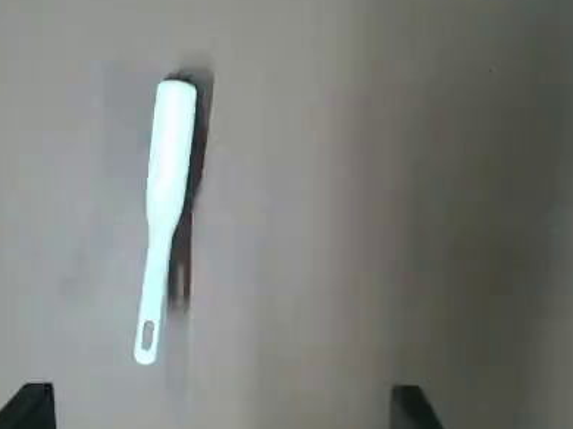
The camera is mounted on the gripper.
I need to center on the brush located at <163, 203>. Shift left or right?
left
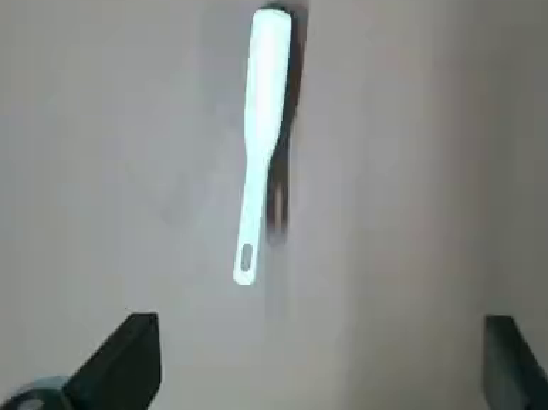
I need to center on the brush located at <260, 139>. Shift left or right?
left
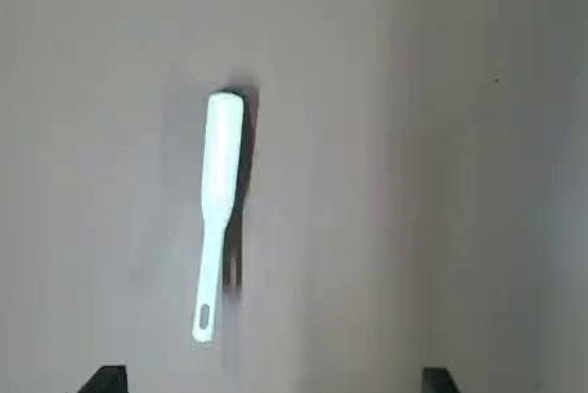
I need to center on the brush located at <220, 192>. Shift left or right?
left
